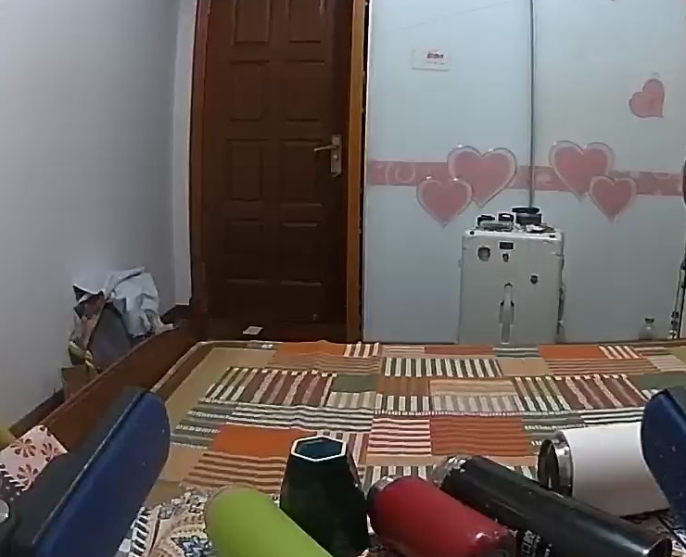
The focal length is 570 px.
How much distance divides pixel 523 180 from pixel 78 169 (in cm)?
173.6

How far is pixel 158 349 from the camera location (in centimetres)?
124.3

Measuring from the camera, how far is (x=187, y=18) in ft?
9.007

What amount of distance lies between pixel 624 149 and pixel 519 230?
684 millimetres

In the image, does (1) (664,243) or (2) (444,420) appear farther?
(1) (664,243)

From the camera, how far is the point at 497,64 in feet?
6.976

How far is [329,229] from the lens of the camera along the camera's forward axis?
2.881m

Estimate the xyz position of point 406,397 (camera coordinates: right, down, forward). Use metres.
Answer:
(0.131, 0.253, 1.191)

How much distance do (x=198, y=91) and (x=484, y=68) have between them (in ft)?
4.926

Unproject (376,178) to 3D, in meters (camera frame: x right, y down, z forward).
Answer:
(0.134, -0.401, 2.265)

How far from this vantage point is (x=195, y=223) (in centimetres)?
294.8

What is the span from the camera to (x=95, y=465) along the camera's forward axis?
8.6 centimetres

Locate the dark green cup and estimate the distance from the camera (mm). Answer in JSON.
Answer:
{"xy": [325, 500], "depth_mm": 403}

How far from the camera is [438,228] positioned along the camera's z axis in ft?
7.477

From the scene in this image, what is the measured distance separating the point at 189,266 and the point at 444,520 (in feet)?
9.139

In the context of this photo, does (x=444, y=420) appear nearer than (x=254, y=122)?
Yes

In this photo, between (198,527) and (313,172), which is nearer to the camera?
(198,527)

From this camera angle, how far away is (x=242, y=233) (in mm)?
2938
